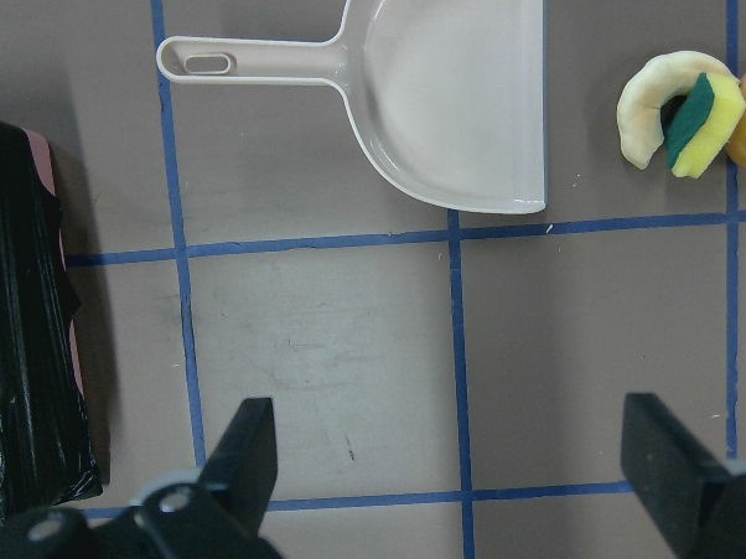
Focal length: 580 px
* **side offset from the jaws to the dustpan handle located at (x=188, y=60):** Left 17.3 centimeters.
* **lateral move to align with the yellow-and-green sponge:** Right 20.3 centimeters.
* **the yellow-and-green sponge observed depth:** 43.1 centimeters.
